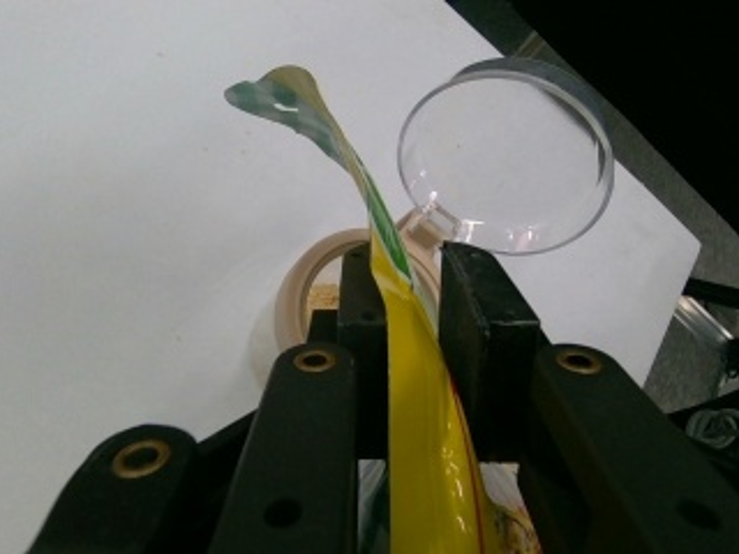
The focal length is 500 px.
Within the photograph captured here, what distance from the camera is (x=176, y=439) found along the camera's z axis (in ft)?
0.205

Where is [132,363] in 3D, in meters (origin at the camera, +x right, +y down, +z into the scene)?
(-0.122, 0.045, 0.256)

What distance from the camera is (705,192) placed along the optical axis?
49.04 inches

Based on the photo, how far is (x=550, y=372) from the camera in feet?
0.238

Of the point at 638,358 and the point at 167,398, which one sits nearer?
the point at 167,398

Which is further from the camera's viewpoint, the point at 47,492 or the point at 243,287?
the point at 243,287

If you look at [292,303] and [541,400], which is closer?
[541,400]

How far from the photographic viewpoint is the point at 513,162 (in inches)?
7.74

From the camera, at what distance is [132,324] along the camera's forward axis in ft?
0.859

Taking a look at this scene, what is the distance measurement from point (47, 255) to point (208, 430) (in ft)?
0.405

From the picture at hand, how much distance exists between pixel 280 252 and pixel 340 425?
24.8 centimetres

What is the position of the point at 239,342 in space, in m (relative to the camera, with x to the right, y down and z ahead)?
(-0.073, 0.037, 0.279)

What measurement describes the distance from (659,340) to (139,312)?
0.372 meters

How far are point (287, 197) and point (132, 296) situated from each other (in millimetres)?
108

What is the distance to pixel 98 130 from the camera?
0.284 m

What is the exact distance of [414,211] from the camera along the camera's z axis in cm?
23.0

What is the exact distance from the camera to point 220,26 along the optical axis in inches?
13.13

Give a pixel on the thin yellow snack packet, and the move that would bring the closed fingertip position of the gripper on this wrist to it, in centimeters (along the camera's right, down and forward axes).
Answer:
(419, 439), offset (-0.1, 2.3, -3.5)
